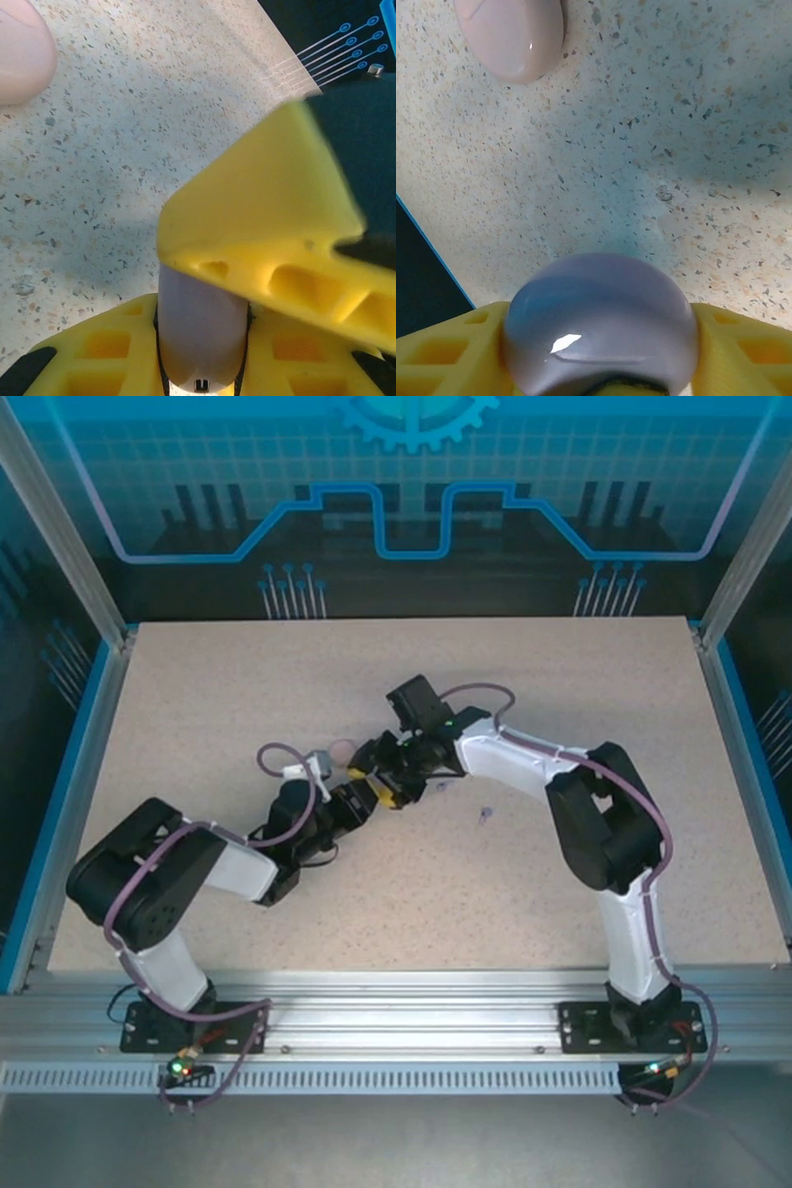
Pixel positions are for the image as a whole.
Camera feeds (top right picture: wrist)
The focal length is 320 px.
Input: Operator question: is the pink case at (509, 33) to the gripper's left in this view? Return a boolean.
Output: True
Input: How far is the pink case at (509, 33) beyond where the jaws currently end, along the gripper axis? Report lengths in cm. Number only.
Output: 6.1
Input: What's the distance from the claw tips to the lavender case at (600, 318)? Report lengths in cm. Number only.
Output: 2.7
